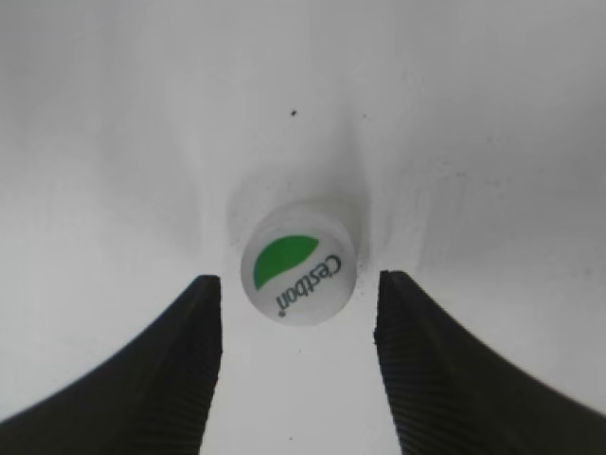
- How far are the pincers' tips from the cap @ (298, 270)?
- 12 millimeters
